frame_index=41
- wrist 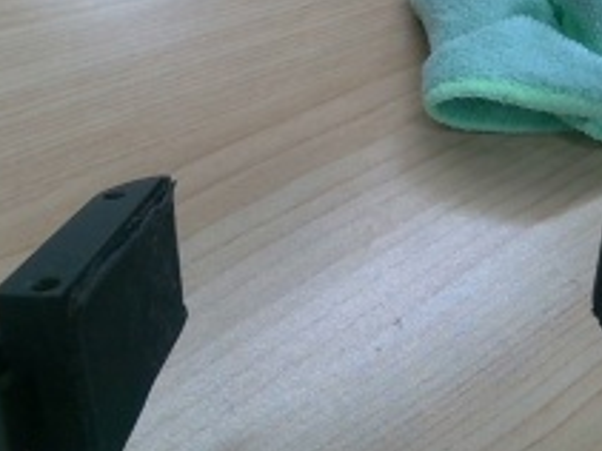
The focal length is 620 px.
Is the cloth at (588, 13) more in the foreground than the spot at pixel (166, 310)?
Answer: No.
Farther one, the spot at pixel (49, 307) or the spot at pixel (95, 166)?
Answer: The spot at pixel (95, 166).
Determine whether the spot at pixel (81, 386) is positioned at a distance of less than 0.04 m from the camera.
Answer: No.
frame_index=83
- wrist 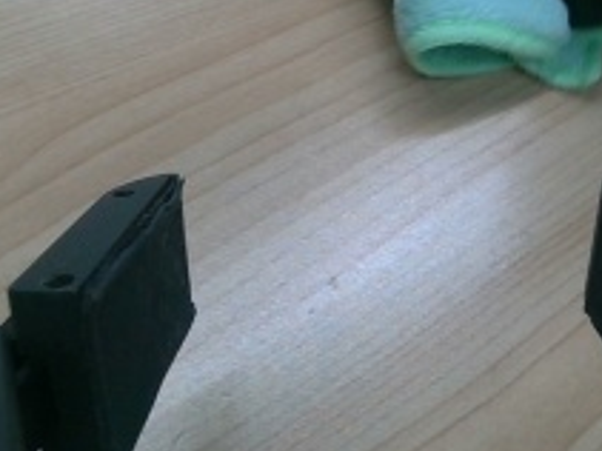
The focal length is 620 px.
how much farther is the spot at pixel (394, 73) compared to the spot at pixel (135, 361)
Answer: 0.104 m.
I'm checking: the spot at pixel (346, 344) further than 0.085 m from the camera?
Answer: Yes.
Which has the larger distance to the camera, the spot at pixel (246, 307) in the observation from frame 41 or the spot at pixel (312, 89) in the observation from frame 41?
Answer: The spot at pixel (312, 89) in the observation from frame 41.
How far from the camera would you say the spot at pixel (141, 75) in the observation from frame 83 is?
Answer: 0.183 m.
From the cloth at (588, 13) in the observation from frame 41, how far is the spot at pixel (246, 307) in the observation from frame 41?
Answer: 0.129 m.
